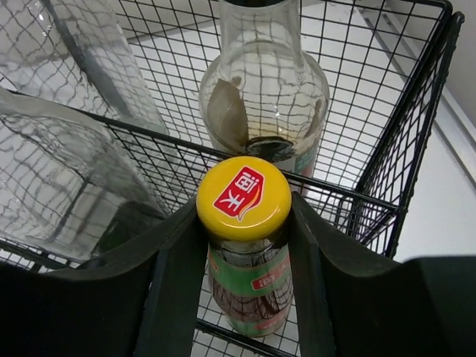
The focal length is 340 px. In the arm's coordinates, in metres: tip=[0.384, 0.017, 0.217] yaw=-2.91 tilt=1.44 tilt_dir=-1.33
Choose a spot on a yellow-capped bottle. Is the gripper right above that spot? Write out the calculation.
Yellow-capped bottle: at (244, 192)
Spot straight below the gripper: (248, 199)
Error right in the picture ~ 0.002 m
Error up in the picture ~ -0.011 m, ignoring height (the point only appears above the landing spot because of the viewpoint)
Picture right, in the arm's axes = (cos(yaw), sin(yaw)) = (cos(-2.91), sin(-2.91)) = (-0.973, -0.230)
Picture up, in the arm's axes = (-sin(yaw), cos(yaw)) = (0.230, -0.973)
Move = error right * picture right + error up * picture up = 0.002 * (-0.973, -0.230) + (-0.011) * (0.230, -0.973) = (-0.004, 0.010) m
New position = tip + move = (0.384, 0.017) + (-0.004, 0.010) = (0.380, 0.027) m
Length of the move = sqrt((-0.004)**2 + 0.010**2) = 0.011 m
Lined up (within 0.02 m)? 0.011 < 0.02, so yes
